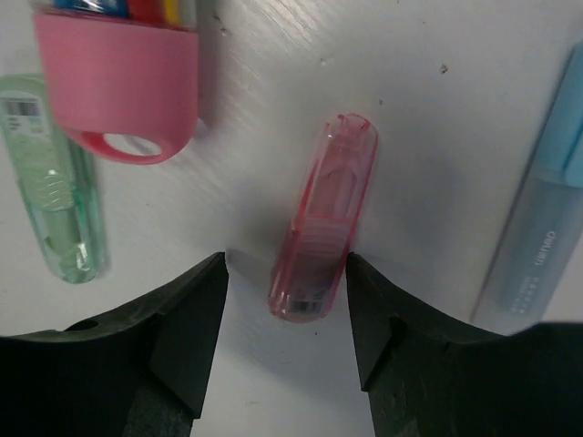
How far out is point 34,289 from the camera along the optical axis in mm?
170

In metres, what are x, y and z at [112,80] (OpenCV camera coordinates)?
(-0.049, -0.036, 0.093)

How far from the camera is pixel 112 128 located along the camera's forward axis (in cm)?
9.8

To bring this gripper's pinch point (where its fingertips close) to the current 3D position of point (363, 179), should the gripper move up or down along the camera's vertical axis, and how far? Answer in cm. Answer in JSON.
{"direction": "up", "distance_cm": 3.2}

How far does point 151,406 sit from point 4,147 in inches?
5.11

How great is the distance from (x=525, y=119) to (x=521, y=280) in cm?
6.3

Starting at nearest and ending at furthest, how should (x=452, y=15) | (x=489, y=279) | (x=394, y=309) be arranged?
(x=394, y=309) < (x=452, y=15) < (x=489, y=279)

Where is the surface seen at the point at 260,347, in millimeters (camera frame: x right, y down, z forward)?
(-19, 64, 173)

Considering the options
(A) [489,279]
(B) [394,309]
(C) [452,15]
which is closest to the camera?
(B) [394,309]

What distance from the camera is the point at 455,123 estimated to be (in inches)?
5.00

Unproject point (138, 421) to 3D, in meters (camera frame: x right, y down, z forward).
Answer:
(-0.033, 0.042, 0.073)

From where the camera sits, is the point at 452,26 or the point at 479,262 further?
the point at 479,262

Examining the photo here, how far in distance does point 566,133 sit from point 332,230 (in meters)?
0.084

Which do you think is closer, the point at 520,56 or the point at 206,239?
the point at 520,56

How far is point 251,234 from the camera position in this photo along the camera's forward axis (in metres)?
0.150

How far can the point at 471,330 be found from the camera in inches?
2.89

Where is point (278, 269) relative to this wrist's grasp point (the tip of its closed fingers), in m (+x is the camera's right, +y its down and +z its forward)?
(-0.003, 0.004, 0.001)

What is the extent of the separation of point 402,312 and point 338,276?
5.8 cm

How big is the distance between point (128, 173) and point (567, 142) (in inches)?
6.26

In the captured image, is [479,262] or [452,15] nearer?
[452,15]

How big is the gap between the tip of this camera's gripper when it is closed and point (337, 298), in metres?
0.030

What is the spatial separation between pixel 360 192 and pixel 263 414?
0.136 meters

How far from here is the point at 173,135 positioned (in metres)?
0.109

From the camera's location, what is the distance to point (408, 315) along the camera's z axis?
84 millimetres

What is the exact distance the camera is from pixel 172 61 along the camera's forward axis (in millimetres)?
100

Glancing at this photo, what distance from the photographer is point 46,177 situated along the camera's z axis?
0.133 meters

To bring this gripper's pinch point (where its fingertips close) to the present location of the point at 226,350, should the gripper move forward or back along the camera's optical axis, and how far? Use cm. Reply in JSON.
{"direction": "forward", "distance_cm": 2.6}
